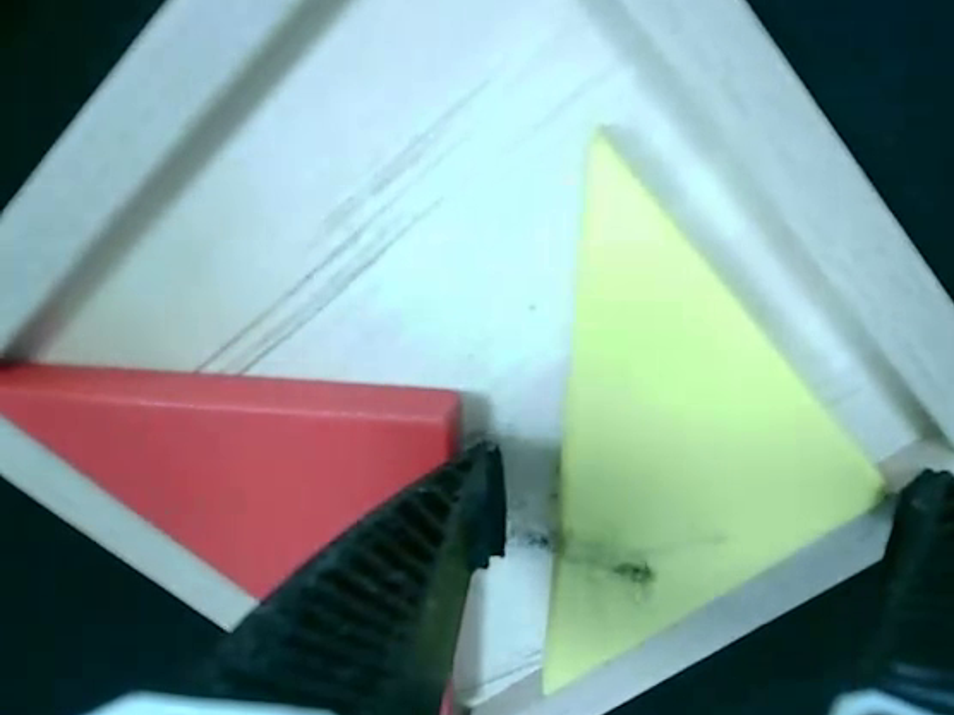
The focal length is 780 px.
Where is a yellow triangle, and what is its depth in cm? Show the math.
Pixel: (678, 396)
Edges: (565, 413), (846, 434)
Size in pixels = √((846 − 565)² + (434 − 413)²) = 282 px
Actual size ≈ 4.7 cm
Depth = focal length × actual size / size in pixels = 780 × 4.7 / 282 = 13.0 cm
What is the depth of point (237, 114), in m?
0.108
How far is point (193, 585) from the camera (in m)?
0.146
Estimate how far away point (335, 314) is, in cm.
12.3
